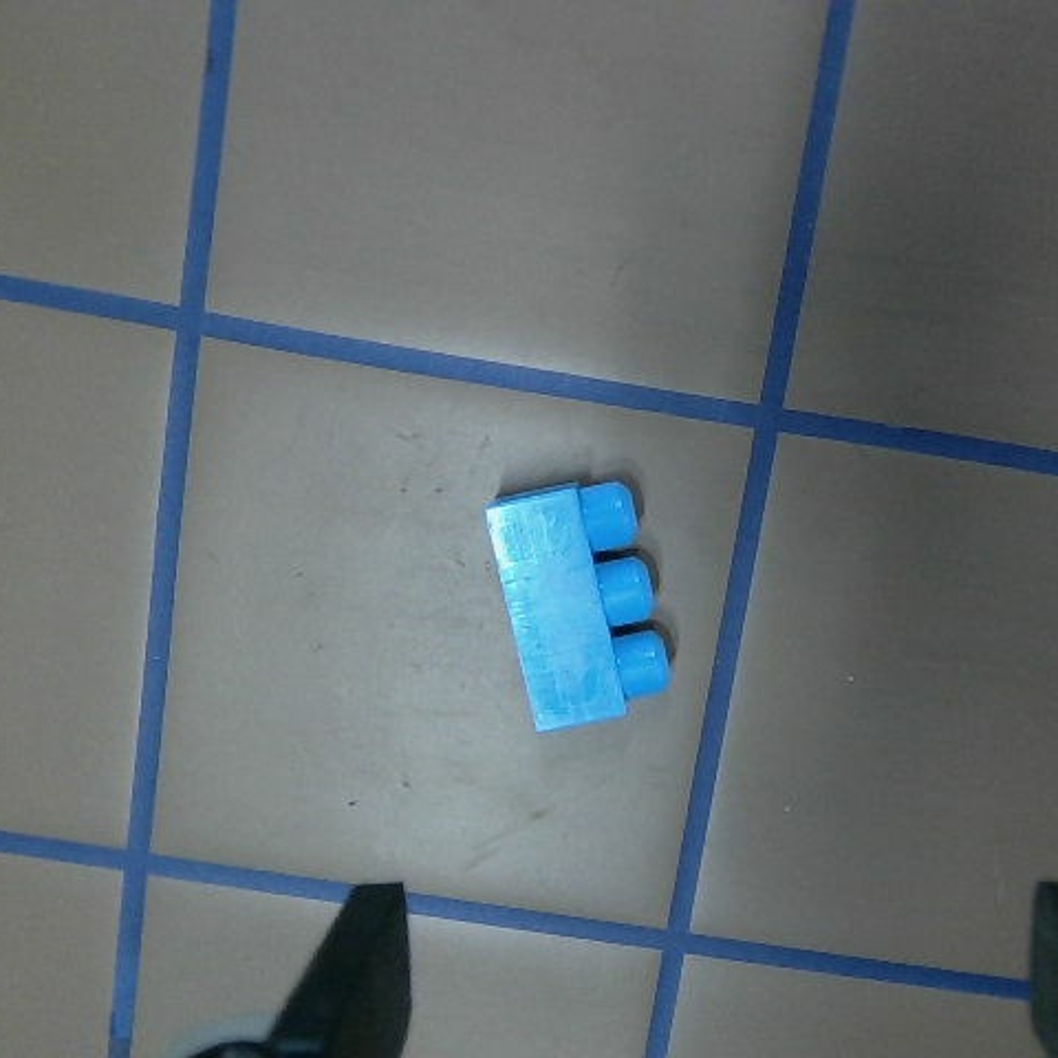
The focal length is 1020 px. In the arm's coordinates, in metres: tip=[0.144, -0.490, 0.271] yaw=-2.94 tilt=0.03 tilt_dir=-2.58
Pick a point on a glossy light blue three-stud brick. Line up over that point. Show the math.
Glossy light blue three-stud brick: pixel (565, 596)
Where the gripper would land: (662, 600)
Error right in the image ≈ -0.039 m
Error up in the image ≈ 0.007 m
Image right, in the arm's axes = (cos(yaw), sin(yaw)) = (cos(-2.94), sin(-2.94)) = (-0.980, -0.200)
Image up, in the arm's axes = (-sin(yaw), cos(yaw)) = (0.200, -0.980)
Move = error right × image right + error up × image up = -0.039 × (-0.980, -0.200) + 0.007 × (0.200, -0.980) = (0.040, 0.001) m
Target = tip + move = (0.144, -0.490) + (0.040, 0.001) = (0.184, -0.489) m
Length of the move = √(0.040² + 0.001²) = 0.040 m
Lined up to begin with (within 0.02 m)? 0.040 ≥ 0.02, so no
